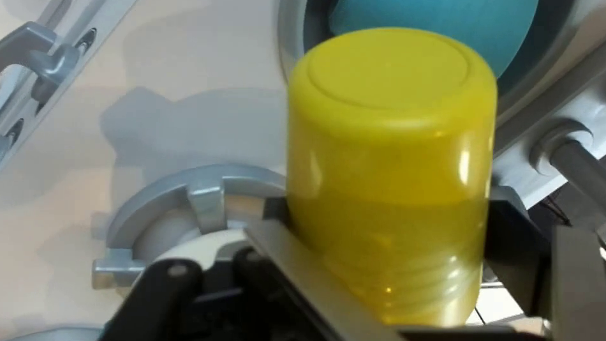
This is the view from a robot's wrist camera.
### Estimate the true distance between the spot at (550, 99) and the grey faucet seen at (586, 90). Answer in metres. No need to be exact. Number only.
0.02

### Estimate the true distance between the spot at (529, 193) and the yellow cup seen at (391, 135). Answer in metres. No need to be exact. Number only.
0.22

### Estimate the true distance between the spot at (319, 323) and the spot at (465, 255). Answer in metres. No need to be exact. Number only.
0.07

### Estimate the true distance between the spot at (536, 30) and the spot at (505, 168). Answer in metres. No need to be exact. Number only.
0.08

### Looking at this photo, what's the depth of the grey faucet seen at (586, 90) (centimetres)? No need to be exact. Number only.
26

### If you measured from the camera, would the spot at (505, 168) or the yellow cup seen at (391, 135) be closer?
yellow cup seen at (391, 135)

